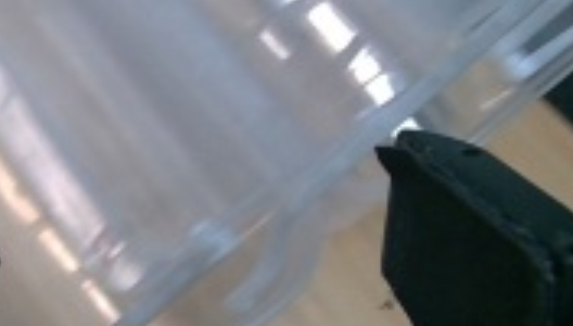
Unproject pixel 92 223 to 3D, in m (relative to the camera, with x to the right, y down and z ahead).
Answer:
(-0.082, 0.026, 0.294)

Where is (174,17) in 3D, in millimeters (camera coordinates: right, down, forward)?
(-59, -76, 364)

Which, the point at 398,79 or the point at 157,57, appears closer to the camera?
the point at 157,57

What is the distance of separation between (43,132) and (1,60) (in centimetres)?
4.3

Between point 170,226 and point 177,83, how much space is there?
0.250 feet

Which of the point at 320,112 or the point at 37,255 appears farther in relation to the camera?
the point at 320,112

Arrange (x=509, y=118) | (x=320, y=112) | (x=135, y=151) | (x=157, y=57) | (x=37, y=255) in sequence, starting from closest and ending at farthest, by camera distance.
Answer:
(x=37, y=255), (x=135, y=151), (x=157, y=57), (x=320, y=112), (x=509, y=118)

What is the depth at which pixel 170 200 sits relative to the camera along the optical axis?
31.5 centimetres

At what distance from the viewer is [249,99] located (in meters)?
0.36

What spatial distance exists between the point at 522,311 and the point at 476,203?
13mm

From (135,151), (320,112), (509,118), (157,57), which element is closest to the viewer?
(135,151)

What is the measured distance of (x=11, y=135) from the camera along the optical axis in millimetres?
297

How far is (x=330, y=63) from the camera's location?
0.39 meters

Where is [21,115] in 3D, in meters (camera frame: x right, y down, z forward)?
(-0.119, -0.021, 0.302)

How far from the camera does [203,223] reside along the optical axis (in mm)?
316

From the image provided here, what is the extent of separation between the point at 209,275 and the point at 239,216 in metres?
0.03

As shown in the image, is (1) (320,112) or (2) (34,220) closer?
(2) (34,220)

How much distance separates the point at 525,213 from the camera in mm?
83

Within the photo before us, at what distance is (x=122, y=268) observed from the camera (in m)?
0.29

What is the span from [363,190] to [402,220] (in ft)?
0.85

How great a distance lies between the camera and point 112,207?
302mm

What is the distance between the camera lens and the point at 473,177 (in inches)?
3.55

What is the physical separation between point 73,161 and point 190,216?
0.06m
